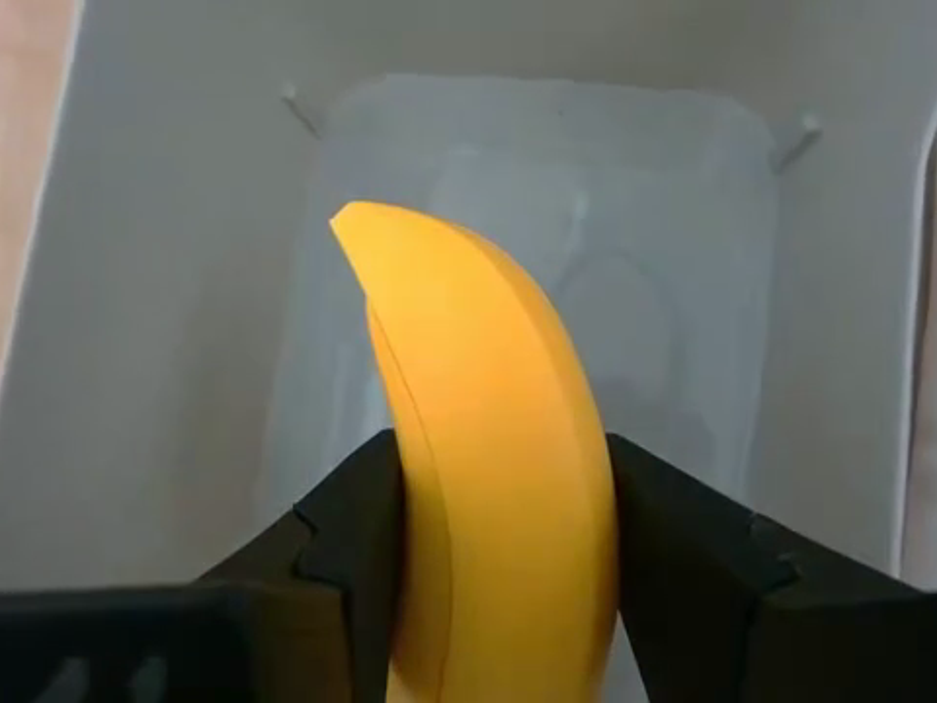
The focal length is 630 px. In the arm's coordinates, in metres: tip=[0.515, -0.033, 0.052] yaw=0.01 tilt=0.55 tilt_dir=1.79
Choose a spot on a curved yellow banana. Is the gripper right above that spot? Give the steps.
Curved yellow banana: pixel (512, 569)
Going straight down, the gripper lands at: (513, 467)
Gap right in the picture ≈ 0.001 m
Gap up in the picture ≈ -0.013 m
Picture right, in the arm's axes = (cos(yaw), sin(yaw)) = (cos(0.01), sin(0.01)) = (1.000, 0.010)
Picture up, in the arm's axes = (-sin(yaw), cos(yaw)) = (-0.010, 1.000)
Move = gap right × picture right + gap up × picture up = 0.001 × (1.000, 0.010) + (-0.013) × (-0.010, 1.000) = (0.001, -0.013) m
Goal = tip + move = (0.515, -0.033) + (0.001, -0.013) = (0.516, -0.046) m
Length of the move = √(0.001² + (-0.013)²) = 0.013 m
Lined up (within 0.02 m)? 0.013 < 0.02, so yes
